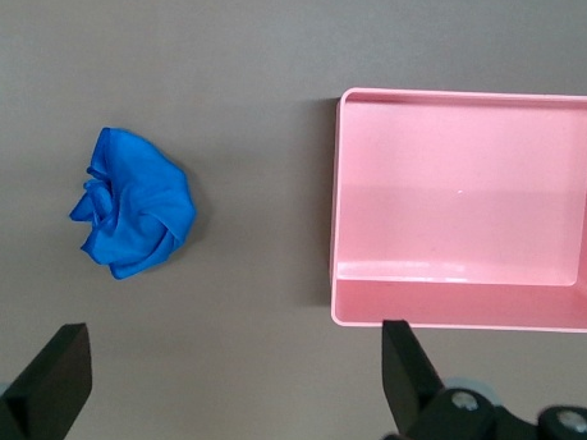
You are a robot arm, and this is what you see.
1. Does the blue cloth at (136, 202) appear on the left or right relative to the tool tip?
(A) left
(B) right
(A)
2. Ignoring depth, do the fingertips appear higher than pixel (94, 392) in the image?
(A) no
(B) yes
(B)
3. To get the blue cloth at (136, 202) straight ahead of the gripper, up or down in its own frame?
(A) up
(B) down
(B)
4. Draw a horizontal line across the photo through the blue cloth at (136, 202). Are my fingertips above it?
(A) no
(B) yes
(A)
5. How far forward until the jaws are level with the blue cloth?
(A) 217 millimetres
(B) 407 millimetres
(B)
